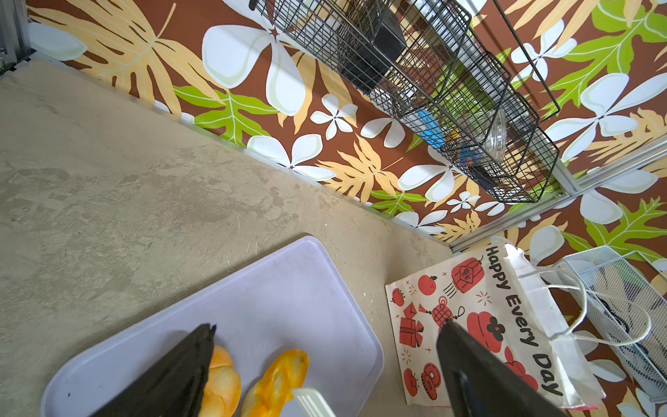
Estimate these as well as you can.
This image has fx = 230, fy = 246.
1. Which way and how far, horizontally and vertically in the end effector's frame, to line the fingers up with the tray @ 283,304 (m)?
In the end effector's frame, pointing the fingers straight at the tray @ 283,304 calls for a shift of 0.078 m left and 0.219 m down.
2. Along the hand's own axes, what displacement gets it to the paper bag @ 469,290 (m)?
Go 0.233 m right, 0.211 m down and 0.229 m forward.
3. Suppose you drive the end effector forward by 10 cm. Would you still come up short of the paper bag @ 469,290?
yes
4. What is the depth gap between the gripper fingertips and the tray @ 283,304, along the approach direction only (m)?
Roughly 0.209 m ahead of the tips.
